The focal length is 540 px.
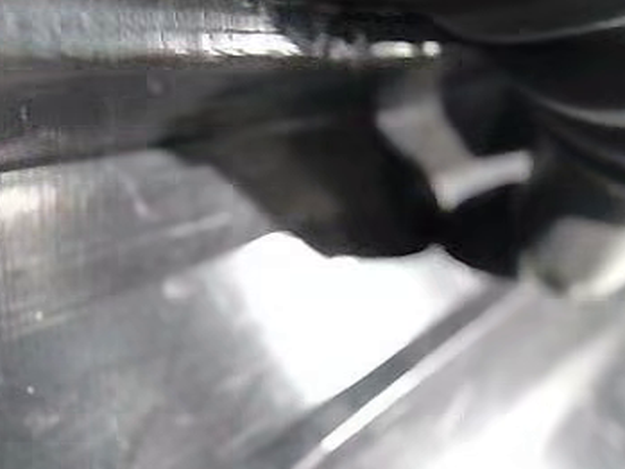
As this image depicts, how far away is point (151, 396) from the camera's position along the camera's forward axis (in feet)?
0.236

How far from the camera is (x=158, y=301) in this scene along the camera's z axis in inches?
2.90

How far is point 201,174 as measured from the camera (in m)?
0.079

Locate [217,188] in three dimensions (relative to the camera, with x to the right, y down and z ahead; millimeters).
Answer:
(-14, -7, 80)

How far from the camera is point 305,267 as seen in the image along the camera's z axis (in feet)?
0.295

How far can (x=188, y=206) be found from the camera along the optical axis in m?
0.077

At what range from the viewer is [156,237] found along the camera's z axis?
0.074 metres

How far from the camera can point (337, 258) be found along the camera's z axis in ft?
0.310

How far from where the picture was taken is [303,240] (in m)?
0.090

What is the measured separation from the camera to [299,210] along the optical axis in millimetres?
90
